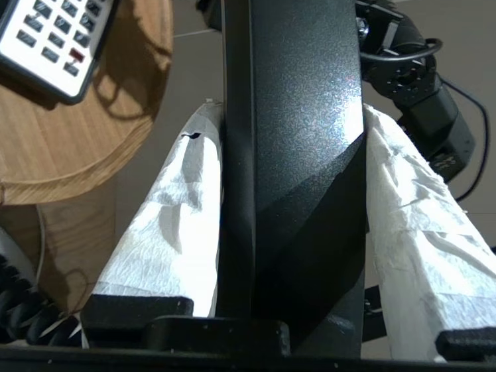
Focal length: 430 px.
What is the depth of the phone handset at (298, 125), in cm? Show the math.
Real span ≈ 3.2 cm
Edges: (225, 125), (362, 126)
Apparent span = √((362 - 225)² + (126 - 125)²) = 137 px
Distance = focal length · real span / apparent span = 430 · 3.2 / 137 = 10.0 cm
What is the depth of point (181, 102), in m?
1.253
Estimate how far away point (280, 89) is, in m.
0.098
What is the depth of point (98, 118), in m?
0.427
